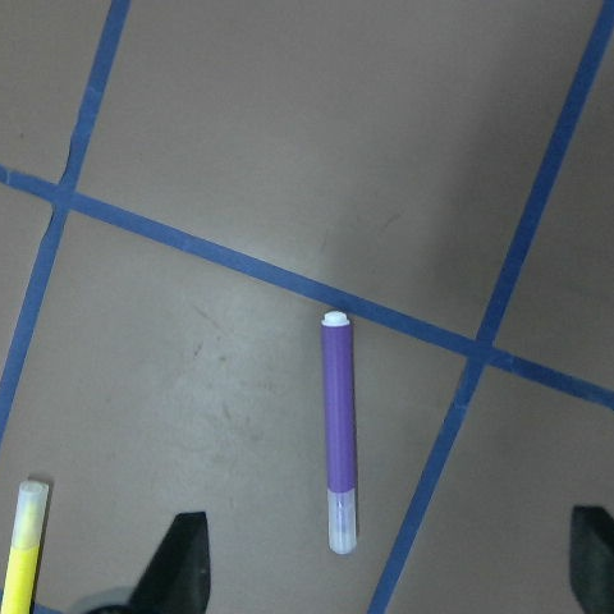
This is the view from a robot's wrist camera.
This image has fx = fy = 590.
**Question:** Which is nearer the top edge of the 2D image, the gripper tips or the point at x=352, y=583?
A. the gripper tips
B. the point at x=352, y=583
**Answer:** A. the gripper tips

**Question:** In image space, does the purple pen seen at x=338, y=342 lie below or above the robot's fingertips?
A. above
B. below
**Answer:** A. above

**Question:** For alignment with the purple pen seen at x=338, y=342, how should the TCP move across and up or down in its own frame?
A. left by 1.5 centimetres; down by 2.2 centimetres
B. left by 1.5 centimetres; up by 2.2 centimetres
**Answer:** B. left by 1.5 centimetres; up by 2.2 centimetres

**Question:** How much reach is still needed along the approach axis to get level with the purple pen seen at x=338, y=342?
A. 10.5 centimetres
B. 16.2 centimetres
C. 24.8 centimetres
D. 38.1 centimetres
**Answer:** B. 16.2 centimetres

